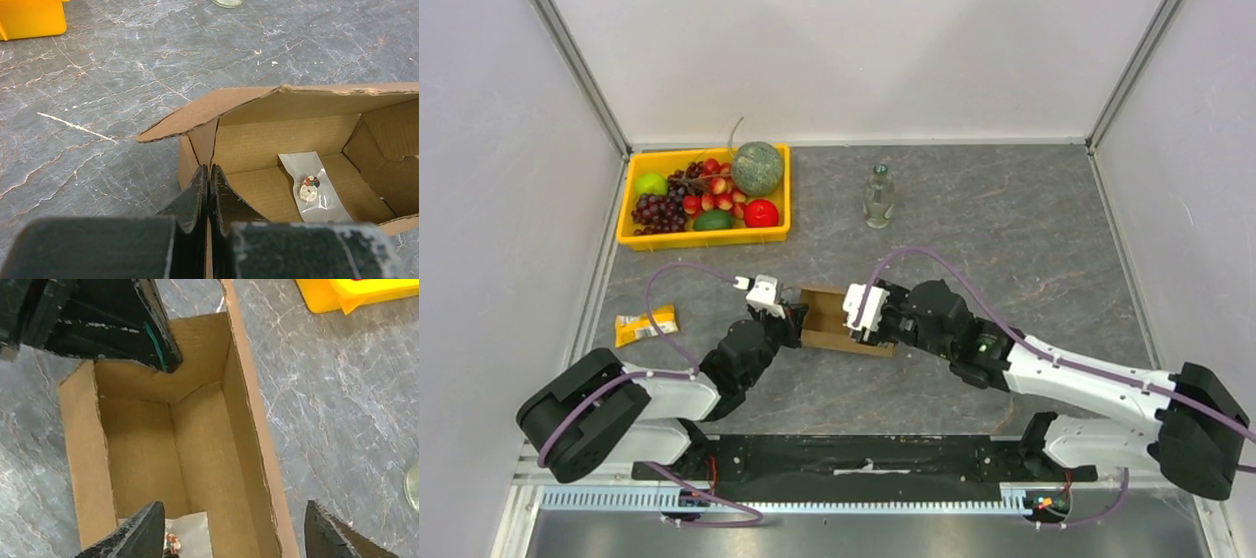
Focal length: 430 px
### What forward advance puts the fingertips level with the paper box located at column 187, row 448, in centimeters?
12.5 cm

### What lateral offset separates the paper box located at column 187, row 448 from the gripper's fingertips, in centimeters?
left by 3.4 cm

